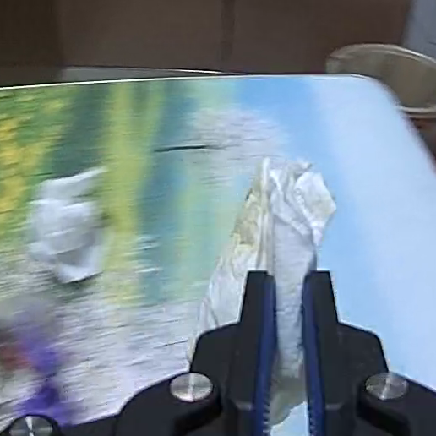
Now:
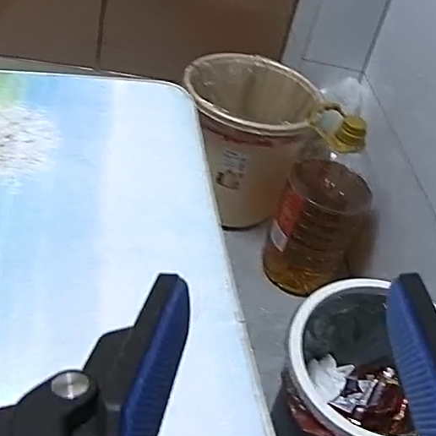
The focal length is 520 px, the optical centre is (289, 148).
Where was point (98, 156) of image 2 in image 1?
[327, 147]
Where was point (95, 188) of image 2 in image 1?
[336, 175]
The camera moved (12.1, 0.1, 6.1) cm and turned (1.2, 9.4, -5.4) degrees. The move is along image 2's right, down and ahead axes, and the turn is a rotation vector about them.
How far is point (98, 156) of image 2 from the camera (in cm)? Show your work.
In image 1: (327, 147)
Lens distortion: too large to triangulate
Depth by eye ≈ 43.2 cm
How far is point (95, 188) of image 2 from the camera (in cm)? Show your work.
In image 1: (336, 175)
Lens distortion: too large to triangulate
Depth by eye ≈ 40.1 cm
